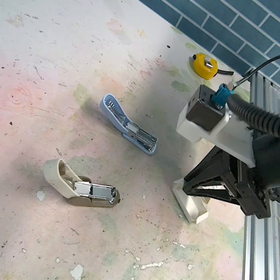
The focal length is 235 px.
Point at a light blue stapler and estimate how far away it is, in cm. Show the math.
Location: (130, 128)
Edges: (102, 100), (155, 152)
Span in the image = sqrt((155 - 102)**2 + (152 - 100)**2) = 74 px
Actual span ~ 11.2 cm
Depth = focal length * actual span / span in the image = 235 * 11.2 / 74 = 35.6 cm
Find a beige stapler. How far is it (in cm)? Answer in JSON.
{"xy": [82, 188], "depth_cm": 28.8}
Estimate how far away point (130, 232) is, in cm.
30.7
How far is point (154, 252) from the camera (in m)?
0.309
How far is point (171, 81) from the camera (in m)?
0.497
